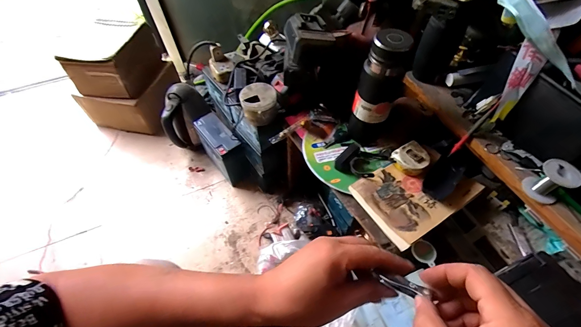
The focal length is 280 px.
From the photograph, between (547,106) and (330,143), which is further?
(330,143)

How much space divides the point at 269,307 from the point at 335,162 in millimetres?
393

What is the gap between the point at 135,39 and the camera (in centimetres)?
98.9

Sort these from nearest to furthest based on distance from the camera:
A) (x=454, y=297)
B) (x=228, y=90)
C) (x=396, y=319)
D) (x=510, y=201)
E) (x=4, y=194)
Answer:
(x=454, y=297) → (x=396, y=319) → (x=510, y=201) → (x=228, y=90) → (x=4, y=194)

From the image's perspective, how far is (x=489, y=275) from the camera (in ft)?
0.673

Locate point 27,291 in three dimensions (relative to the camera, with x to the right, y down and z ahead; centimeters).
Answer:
(-22.3, 10.8, 23.6)

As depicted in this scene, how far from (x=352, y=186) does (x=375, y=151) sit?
126 millimetres

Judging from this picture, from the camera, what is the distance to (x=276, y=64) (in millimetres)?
724

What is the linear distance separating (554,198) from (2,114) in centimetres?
190.7

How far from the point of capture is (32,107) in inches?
49.63

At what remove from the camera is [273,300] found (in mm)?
246

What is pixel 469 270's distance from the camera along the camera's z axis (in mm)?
213

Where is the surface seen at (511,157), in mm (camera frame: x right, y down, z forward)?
(390, -11, 492)

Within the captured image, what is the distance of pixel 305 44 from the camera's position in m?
0.568

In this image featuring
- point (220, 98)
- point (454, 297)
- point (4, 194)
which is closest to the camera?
point (454, 297)

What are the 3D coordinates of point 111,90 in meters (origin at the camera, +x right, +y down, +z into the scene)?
(-0.613, -0.248, 0.953)

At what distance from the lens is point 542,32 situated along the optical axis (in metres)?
0.349

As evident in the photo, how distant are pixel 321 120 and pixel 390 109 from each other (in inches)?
6.40

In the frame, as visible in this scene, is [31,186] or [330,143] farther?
[31,186]

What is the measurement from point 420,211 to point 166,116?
0.754 meters

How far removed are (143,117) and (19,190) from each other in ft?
2.171

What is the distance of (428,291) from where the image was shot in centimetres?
23.7

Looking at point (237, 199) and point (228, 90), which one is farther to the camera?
point (237, 199)
